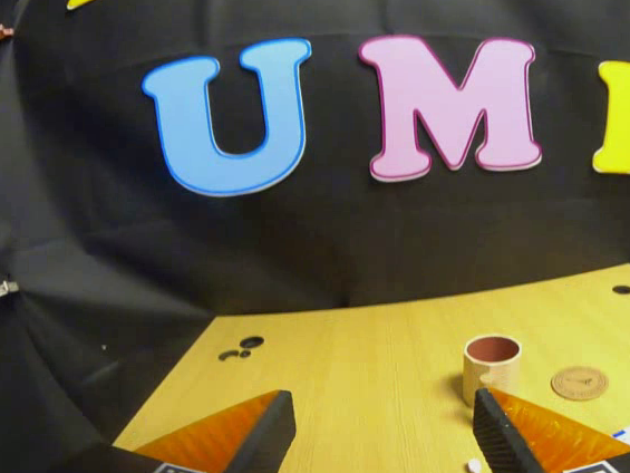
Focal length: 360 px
**Would you say the light wooden table at x=364, y=363 lies more than 100 cm from where the camera is? Return a boolean.**
False

**dist pixel x=441, y=297 to the beige cup at x=492, y=367?**
40.4 cm

**Is the beige cup at x=492, y=367 in excess of 20 cm from the lens? Return a boolean.**
True

**How far from the camera would you say pixel x=588, y=338 is?**
Estimated at 47.5 cm.

